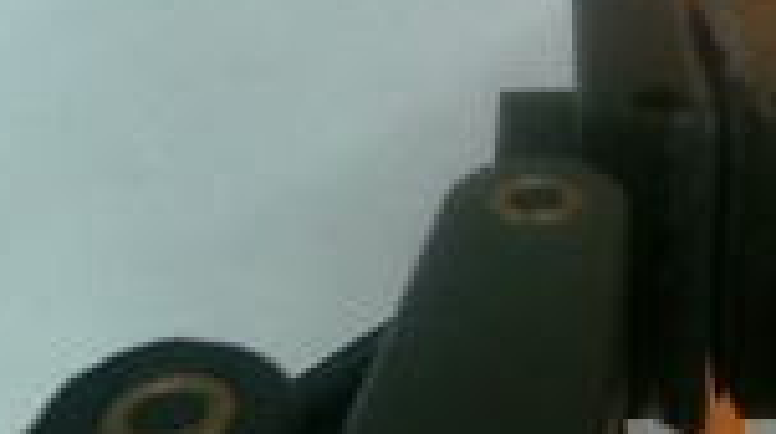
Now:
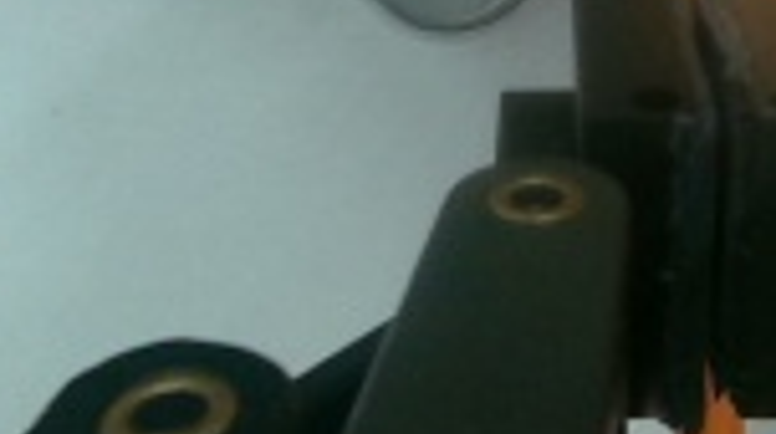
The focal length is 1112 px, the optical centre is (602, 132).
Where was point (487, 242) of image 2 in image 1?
on the gripper
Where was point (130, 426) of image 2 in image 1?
on the gripper
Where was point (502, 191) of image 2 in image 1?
on the gripper
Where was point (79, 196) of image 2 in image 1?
out of view
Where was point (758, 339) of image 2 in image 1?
on the gripper
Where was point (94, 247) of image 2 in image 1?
out of view
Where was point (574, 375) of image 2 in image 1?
on the gripper
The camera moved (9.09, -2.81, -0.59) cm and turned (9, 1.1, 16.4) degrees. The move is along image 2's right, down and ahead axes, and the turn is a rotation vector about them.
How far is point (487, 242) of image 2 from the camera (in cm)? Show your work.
In image 1: it moves with the camera, so can't triangulate
Depth ≈ 7.4 cm
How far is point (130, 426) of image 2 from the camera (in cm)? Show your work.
In image 1: it moves with the camera, so can't triangulate
Depth ≈ 6.3 cm
